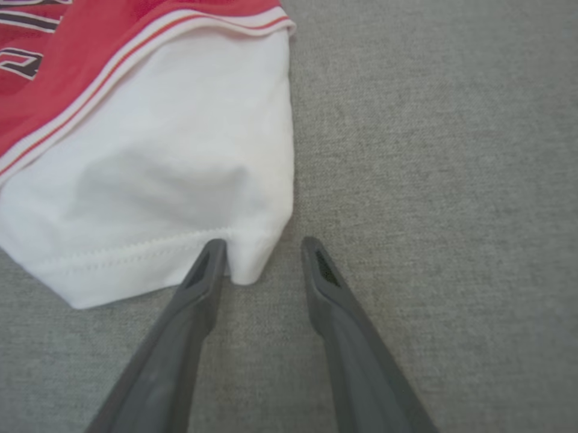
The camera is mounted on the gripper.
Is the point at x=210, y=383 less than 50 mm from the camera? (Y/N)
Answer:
N
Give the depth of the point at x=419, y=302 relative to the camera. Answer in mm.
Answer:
85 mm
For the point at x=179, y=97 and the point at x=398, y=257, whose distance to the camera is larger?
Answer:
The point at x=179, y=97
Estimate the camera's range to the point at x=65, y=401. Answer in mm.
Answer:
82 mm
